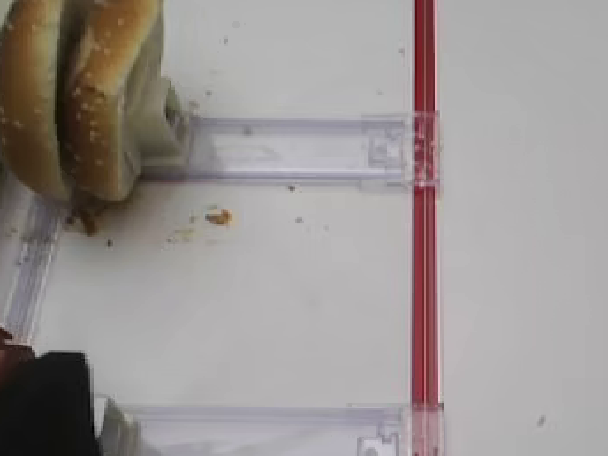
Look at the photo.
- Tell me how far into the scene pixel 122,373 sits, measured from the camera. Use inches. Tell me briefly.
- Looks like 14 inches.
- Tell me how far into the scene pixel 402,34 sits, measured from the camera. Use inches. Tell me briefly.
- Looks like 17 inches.
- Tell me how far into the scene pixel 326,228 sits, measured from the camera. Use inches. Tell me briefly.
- Looks like 15 inches.
